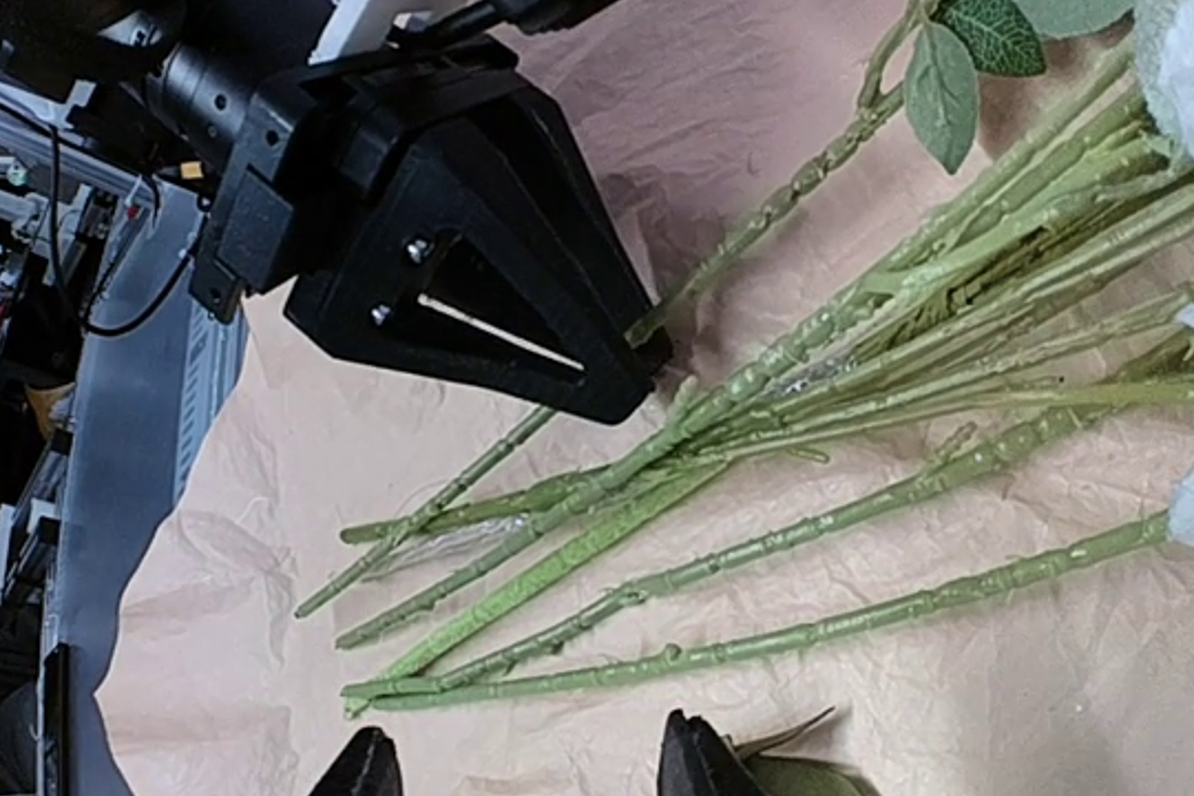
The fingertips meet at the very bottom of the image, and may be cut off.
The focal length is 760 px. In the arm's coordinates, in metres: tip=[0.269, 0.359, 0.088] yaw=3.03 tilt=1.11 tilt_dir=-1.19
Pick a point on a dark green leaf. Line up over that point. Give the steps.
Dark green leaf: at (819, 790)
Where the gripper would land: (768, 732)
Error right in the picture ≈ 0.011 m
Error up in the picture ≈ -0.013 m
Picture right, in the arm's axes = (cos(yaw), sin(yaw)) = (cos(3.03), sin(3.03)) = (-0.994, 0.111)
Picture up, in the arm's axes = (-sin(yaw), cos(yaw)) = (-0.111, -0.994)
Move = error right · picture right + error up · picture up = 0.011 · (-0.994, 0.111) + (-0.013) · (-0.111, -0.994) = (-0.009, 0.014) m
New position = tip + move = (0.269, 0.359) + (-0.009, 0.014) = (0.260, 0.373) m
Length of the move = √((-0.009)² + 0.014²) = 0.017 m
Already lined up (within 0.02 m)? 0.017 < 0.02, so yes
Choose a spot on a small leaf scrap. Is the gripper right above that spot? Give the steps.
Small leaf scrap: at (943, 82)
Where the gripper would land: (768, 732)
Error right in the picture ≈ 0.074 m
Error up in the picture ≈ 0.119 m
Picture right, in the arm's axes = (cos(yaw), sin(yaw)) = (cos(3.03), sin(3.03)) = (-0.994, 0.111)
Picture up, in the arm's axes = (-sin(yaw), cos(yaw)) = (-0.111, -0.994)
Move = error right · picture right + error up · picture up = 0.074 · (-0.994, 0.111) + 0.119 · (-0.111, -0.994) = (-0.087, -0.110) m
New position = tip + move = (0.269, 0.359) + (-0.087, -0.110) = (0.182, 0.249) m
Length of the move = √((-0.087)² + (-0.110)²) = 0.140 m
Lined up (within 0.02 m)? 0.140 ≥ 0.02, so no
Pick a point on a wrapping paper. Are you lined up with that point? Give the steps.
Wrapping paper: at (1035, 730)
Where the gripper would land: (768, 732)
Error right in the picture ≈ 0.055 m
Error up in the picture ≈ -0.008 m
Picture right, in the arm's axes = (cos(yaw), sin(yaw)) = (cos(3.03), sin(3.03)) = (-0.994, 0.111)
Picture up, in the arm's axes = (-sin(yaw), cos(yaw)) = (-0.111, -0.994)
Move = error right · picture right + error up · picture up = 0.055 · (-0.994, 0.111) + (-0.008) · (-0.111, -0.994) = (-0.054, 0.014) m
New position = tip + move = (0.269, 0.359) + (-0.054, 0.014) = (0.215, 0.373) m
Length of the move = √((-0.054)² + 0.014²) = 0.056 m
Lined up (within 0.02 m)? 0.056 ≥ 0.02, so no
